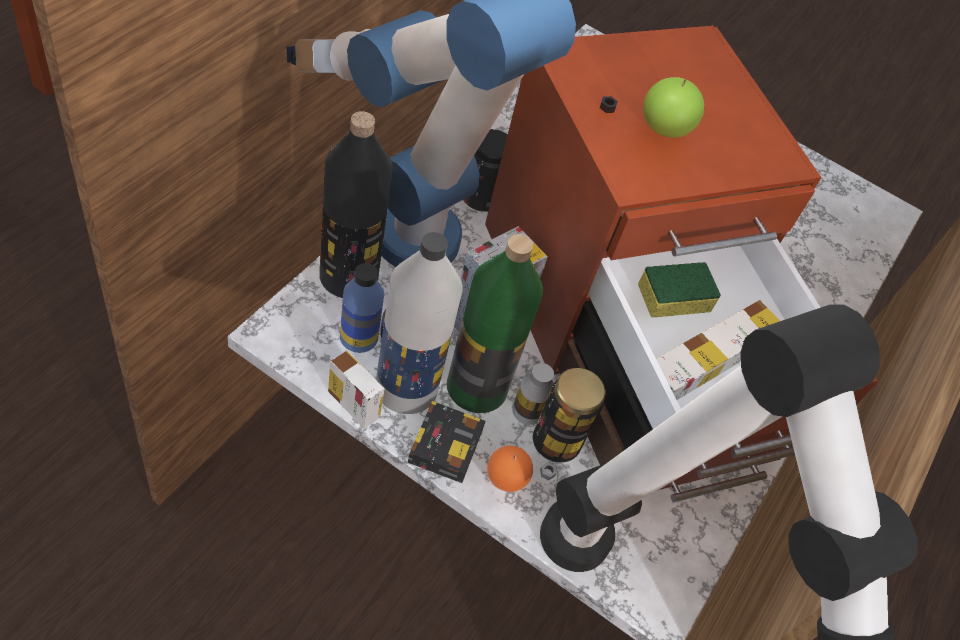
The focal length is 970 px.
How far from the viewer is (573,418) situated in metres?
1.221

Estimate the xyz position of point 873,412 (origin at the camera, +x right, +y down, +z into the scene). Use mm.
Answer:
(537, 126, 1321)

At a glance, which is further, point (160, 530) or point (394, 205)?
point (160, 530)

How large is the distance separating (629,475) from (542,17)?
1.674 ft

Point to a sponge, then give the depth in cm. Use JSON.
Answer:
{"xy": [678, 289], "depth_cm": 124.0}

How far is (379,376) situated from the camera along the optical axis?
4.260ft

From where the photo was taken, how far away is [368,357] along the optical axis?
4.493 ft

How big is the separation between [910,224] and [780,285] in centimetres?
58.6

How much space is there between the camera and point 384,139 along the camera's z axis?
200.0 centimetres

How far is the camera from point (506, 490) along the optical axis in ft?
4.119

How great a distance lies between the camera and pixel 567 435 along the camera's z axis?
1.254 m

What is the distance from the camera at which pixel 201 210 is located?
5.129ft

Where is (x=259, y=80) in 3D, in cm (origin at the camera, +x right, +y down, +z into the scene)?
(-34.1, -37.0, 149.7)

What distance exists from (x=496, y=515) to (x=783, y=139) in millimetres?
608

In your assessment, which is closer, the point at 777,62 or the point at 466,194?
the point at 466,194

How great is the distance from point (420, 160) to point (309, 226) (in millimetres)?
665

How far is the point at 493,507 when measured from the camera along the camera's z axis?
4.147 feet

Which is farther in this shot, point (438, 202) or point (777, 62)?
point (777, 62)
